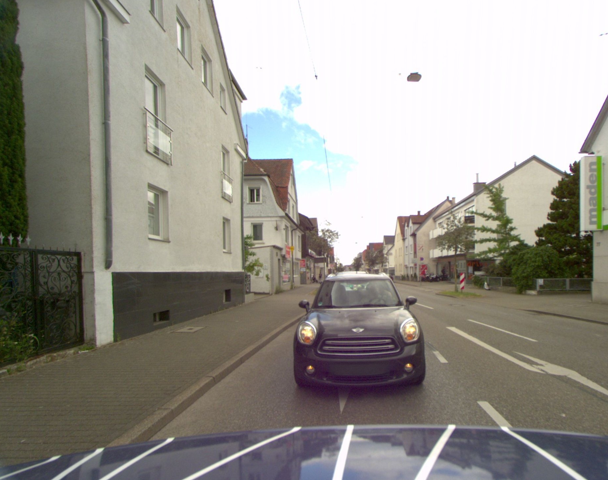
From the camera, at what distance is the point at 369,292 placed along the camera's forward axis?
5246mm

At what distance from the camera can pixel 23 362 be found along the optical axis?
515 cm

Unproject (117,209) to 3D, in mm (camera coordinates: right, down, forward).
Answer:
(-3894, -582, 7318)

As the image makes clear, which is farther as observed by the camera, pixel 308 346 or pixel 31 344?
pixel 31 344

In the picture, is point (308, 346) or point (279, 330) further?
point (279, 330)

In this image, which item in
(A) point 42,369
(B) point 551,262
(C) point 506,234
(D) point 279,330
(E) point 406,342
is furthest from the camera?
(C) point 506,234

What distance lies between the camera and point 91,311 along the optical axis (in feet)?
20.9

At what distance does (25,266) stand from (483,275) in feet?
85.6

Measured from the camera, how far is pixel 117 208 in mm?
7316

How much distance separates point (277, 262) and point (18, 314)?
17.1 m

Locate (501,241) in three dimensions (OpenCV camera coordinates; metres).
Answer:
(16.87, 0.04, 23.40)

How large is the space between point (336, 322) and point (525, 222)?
32008 mm

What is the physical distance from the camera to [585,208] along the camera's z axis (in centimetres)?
1096

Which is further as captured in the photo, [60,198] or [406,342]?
[60,198]

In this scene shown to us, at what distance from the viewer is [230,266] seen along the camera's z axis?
43.9ft

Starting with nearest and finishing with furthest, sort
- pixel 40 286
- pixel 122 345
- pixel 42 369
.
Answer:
pixel 42 369, pixel 40 286, pixel 122 345

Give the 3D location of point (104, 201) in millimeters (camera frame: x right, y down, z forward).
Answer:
(-3847, -703, 6807)

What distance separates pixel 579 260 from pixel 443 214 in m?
24.5

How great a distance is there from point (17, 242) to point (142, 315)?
9.53 ft

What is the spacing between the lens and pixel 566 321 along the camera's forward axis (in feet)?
27.4

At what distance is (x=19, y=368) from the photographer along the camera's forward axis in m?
5.12

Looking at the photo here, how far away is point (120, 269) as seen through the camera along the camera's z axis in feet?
23.6

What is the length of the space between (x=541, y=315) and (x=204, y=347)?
11.2m
